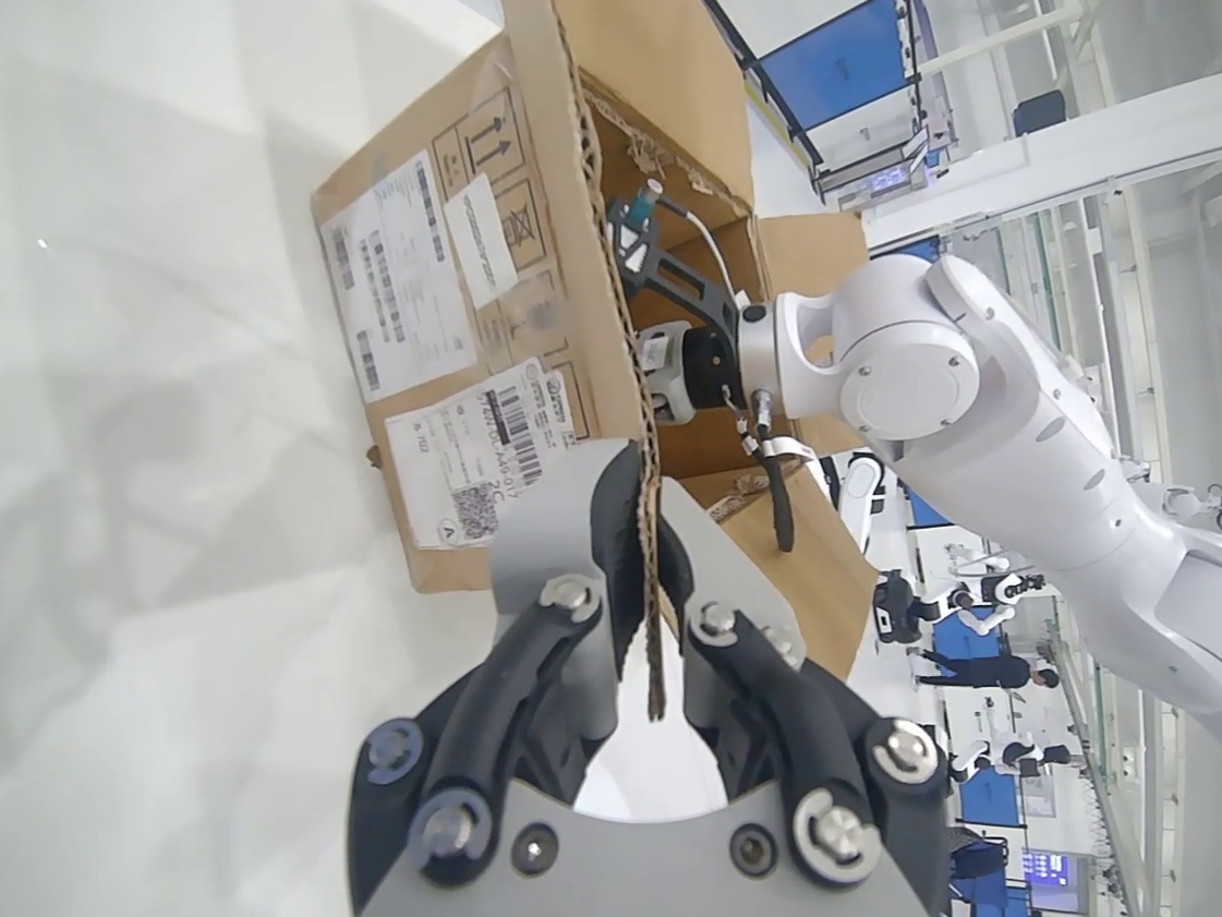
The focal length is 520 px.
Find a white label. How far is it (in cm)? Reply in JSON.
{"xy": [402, 309], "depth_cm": 25.1}
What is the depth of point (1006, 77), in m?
5.510
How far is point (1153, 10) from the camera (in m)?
4.541
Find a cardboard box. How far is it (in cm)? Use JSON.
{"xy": [471, 265], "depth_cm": 21.8}
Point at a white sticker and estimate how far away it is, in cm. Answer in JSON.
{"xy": [466, 457], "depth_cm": 24.7}
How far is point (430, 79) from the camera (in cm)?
36.1
